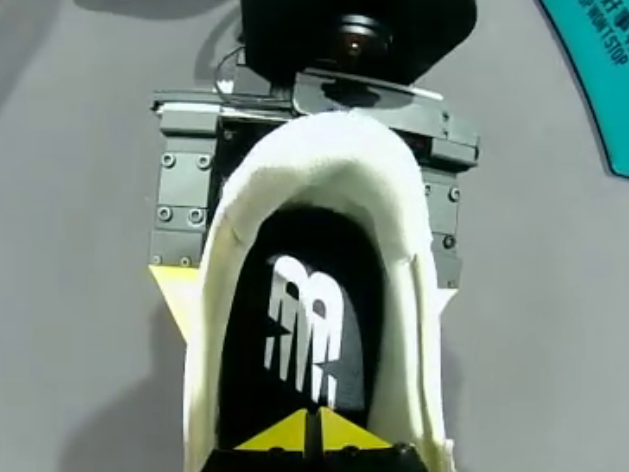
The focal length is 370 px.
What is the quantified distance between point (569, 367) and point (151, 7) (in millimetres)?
393

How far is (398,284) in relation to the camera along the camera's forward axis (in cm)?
9.1

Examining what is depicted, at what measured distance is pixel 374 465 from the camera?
72 millimetres

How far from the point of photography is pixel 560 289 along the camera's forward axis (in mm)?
201

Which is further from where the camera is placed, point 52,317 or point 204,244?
point 52,317

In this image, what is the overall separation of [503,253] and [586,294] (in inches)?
3.19

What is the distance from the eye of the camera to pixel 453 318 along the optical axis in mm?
188

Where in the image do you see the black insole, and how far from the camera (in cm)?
(306, 315), 13.8 cm

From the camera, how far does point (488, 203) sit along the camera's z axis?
0.683 feet

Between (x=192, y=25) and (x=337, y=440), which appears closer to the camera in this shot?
(x=337, y=440)

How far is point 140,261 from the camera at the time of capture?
0.580 feet

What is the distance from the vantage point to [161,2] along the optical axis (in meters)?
0.223

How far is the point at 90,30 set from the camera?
213mm

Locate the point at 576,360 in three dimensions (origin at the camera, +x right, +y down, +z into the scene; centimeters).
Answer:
(17.8, 7.8, 19.0)

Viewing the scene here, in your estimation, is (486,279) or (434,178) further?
(486,279)

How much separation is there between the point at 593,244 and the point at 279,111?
0.777ft

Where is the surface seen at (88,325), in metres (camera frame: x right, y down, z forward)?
(-0.121, 0.045, 0.165)

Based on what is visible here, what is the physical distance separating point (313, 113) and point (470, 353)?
15.1 centimetres
